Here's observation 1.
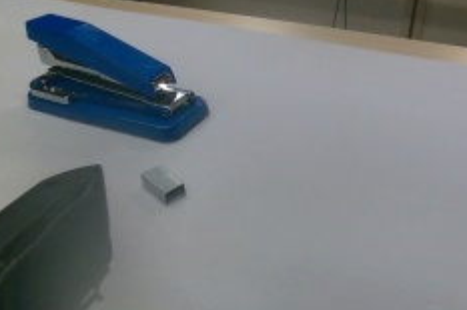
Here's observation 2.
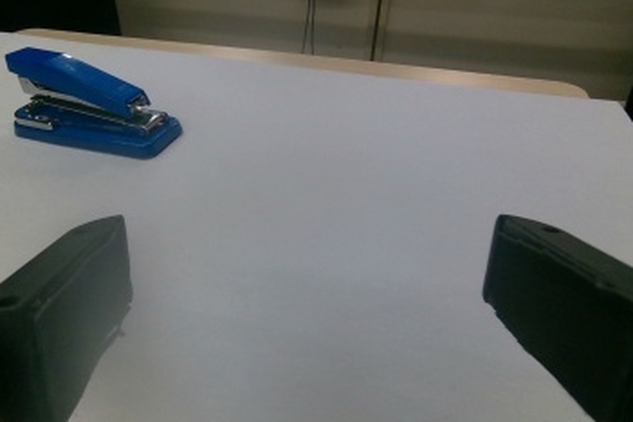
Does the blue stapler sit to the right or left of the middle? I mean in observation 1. Left
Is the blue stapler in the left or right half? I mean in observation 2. Left
